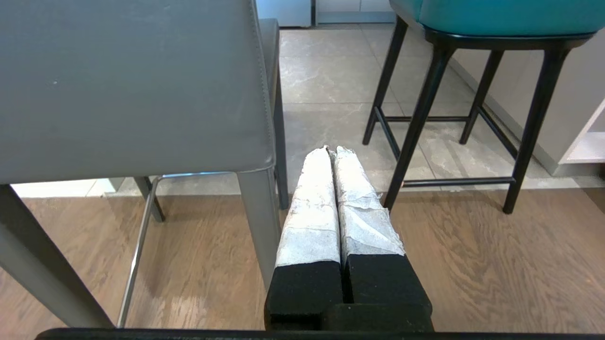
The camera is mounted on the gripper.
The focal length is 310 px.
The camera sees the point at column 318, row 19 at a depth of 2.393 metres.
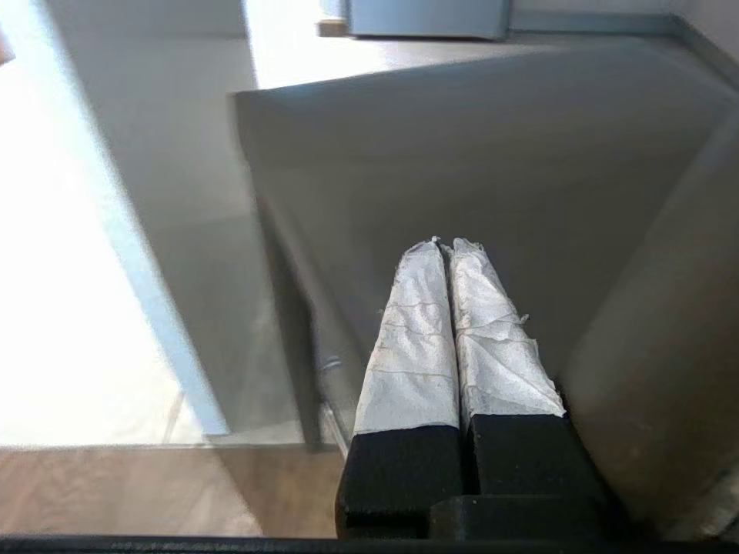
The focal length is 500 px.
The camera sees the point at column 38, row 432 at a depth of 0.837 metres.
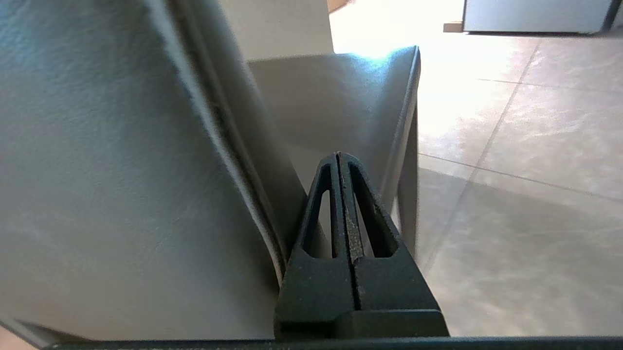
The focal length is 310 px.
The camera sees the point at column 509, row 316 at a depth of 0.676 metres.
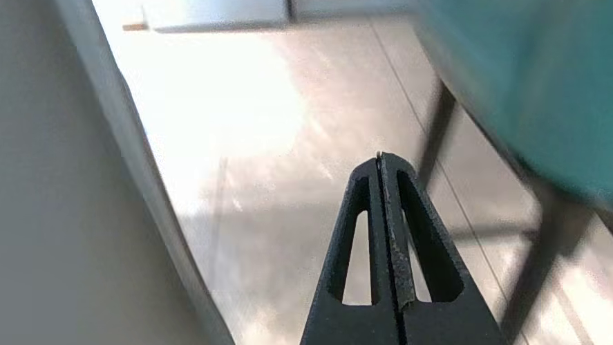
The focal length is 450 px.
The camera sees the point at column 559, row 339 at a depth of 0.813 metres.
